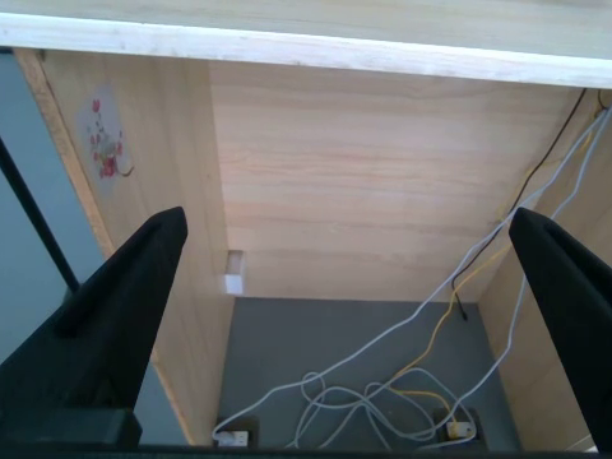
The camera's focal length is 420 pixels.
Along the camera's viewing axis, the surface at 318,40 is 9.0 in out.
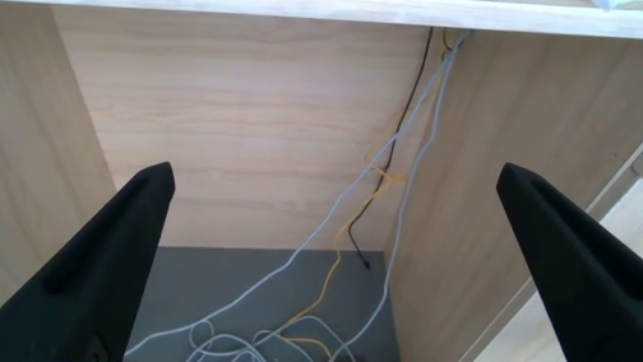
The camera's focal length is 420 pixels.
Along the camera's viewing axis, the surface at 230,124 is 38.8 in out.
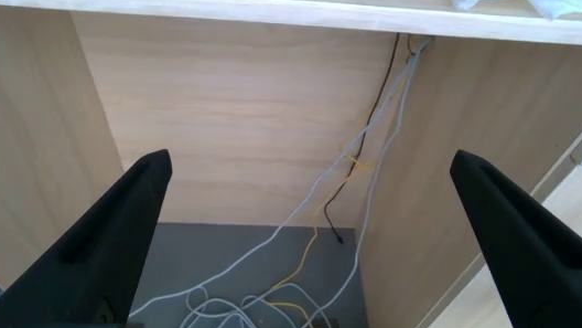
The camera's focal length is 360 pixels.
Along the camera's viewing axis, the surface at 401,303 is 34.8 in out.
